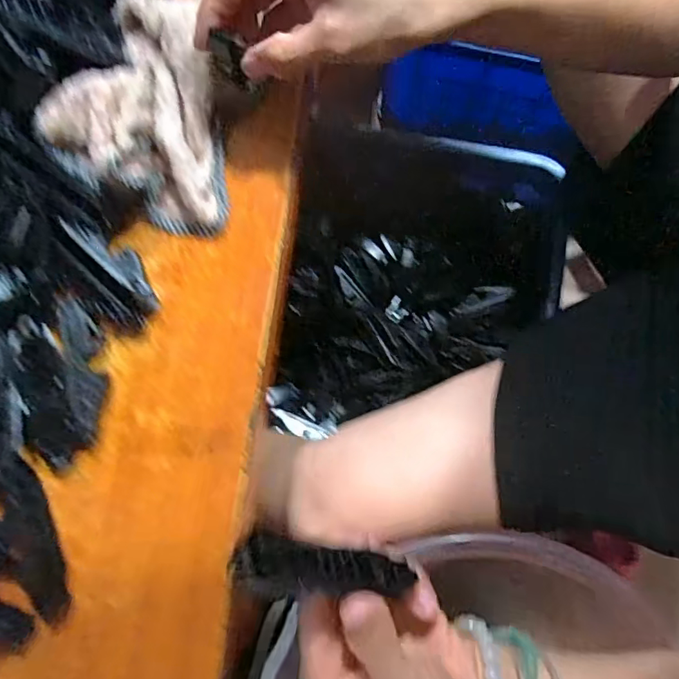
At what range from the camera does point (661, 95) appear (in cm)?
36.2

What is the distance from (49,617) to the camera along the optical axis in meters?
0.309

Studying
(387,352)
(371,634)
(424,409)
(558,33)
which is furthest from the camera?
(387,352)

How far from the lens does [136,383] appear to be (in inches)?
12.27

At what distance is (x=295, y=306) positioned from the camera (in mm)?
677

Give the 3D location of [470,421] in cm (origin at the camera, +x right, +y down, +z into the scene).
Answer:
(11.1, 6.6, 43.7)

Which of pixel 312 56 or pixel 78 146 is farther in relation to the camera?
pixel 78 146

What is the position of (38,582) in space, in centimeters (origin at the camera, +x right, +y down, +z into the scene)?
(-16.0, 12.7, 31.1)

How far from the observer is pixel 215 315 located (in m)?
0.311

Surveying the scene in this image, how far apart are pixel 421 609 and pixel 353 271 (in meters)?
0.428

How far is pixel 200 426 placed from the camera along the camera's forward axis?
31.1 cm

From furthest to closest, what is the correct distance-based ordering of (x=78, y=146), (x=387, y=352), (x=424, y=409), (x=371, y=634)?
1. (x=387, y=352)
2. (x=424, y=409)
3. (x=78, y=146)
4. (x=371, y=634)

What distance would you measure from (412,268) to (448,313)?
7.0 centimetres

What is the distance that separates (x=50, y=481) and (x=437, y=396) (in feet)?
0.946

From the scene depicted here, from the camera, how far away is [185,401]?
1.019 ft

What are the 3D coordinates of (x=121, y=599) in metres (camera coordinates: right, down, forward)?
(-0.115, 0.137, 0.310)

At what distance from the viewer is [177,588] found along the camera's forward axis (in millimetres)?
307

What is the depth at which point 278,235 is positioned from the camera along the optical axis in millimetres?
308

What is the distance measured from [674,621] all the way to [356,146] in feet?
2.601

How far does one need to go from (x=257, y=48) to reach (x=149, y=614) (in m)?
0.304

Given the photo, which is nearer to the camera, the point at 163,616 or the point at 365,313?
the point at 163,616
